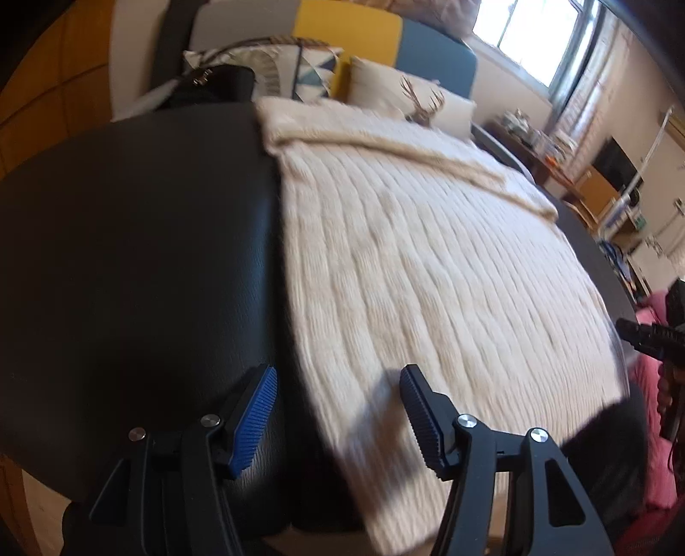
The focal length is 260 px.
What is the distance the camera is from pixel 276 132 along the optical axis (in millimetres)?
229

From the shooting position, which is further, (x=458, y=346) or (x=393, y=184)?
(x=393, y=184)

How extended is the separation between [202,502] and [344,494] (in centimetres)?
7.5

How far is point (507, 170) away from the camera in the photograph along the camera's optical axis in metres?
0.395

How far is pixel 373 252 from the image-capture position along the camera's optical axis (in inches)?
6.75

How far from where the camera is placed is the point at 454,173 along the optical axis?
1.016ft

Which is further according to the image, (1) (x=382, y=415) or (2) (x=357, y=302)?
(2) (x=357, y=302)

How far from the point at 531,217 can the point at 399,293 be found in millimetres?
346

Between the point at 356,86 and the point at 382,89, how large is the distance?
0.088 m

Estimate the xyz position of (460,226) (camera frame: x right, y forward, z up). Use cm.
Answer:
(11.3, 22.0, 6.6)

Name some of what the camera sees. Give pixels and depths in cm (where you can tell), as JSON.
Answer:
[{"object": "sofa", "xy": [346, 30]}, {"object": "deer pillow", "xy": [406, 101], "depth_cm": 67.4}, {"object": "cream knitted sweater", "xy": [428, 256], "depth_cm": 18.3}, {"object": "black handbag", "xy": [213, 84]}, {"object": "round black table", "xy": [128, 256], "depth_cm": 14.8}]

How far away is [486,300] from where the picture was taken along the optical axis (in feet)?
0.567

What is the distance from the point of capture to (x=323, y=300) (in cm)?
14.5

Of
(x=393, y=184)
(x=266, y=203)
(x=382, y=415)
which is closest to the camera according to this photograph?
(x=382, y=415)

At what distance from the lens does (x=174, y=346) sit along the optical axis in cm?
12.2

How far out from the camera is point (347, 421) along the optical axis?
0.362 feet

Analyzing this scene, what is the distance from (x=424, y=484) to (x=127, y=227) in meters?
0.269

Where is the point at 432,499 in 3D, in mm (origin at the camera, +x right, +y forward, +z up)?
(44, 91, -94)
